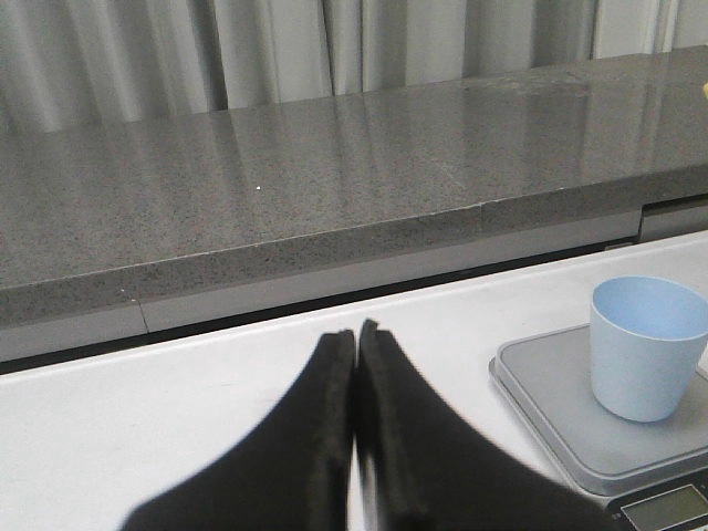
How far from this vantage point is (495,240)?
2.079 feet

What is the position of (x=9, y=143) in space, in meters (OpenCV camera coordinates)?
(-0.637, -0.180, 1.008)

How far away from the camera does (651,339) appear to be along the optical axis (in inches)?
13.65

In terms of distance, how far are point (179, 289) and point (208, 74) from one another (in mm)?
635

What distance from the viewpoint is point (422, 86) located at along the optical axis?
1.142 metres

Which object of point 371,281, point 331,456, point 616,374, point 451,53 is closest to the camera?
point 331,456

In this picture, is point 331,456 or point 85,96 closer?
point 331,456

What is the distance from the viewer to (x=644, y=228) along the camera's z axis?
0.681 meters

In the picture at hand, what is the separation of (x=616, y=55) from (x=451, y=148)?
0.722m

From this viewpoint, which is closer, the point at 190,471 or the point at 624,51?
the point at 190,471

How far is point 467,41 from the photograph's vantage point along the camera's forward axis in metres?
1.172

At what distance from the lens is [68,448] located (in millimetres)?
456

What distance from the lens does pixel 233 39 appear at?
3.398 ft

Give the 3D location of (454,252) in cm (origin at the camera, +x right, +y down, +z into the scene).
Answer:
(11.5, 1.4, 62.7)

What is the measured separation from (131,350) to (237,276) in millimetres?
135

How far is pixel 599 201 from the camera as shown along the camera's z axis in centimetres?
62.6

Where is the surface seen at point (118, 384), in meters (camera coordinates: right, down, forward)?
(-0.225, 0.137, 0.521)

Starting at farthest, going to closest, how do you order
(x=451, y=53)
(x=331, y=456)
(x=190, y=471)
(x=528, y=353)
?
1. (x=451, y=53)
2. (x=528, y=353)
3. (x=190, y=471)
4. (x=331, y=456)

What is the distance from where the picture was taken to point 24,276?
530 mm

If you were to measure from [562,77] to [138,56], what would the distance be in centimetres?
82.0

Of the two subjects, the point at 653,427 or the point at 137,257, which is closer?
the point at 653,427

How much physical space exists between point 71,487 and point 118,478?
0.036 m

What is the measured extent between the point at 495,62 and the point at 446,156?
23.44 inches
